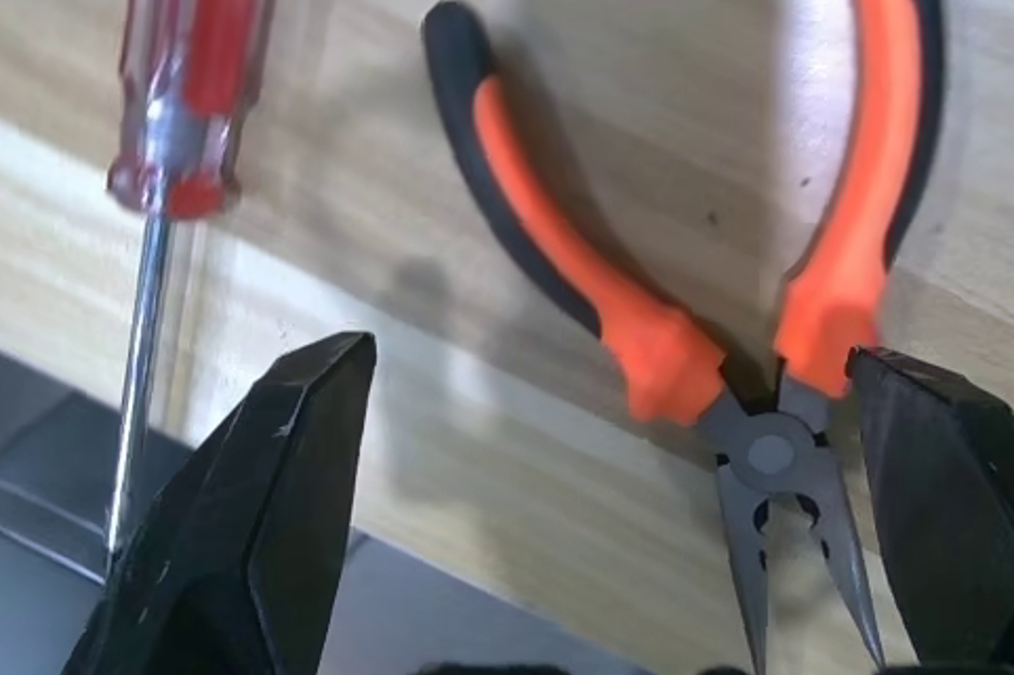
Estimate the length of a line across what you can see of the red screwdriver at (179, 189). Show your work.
Physical size ≈ 2.4 cm
Endpoints: (109, 181), (232, 195)
Size in the image = sqrt((232 - 109)^2 + (195 - 181)^2) = 124 px
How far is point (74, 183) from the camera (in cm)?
19.0
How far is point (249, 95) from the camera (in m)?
0.172
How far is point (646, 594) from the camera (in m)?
0.198
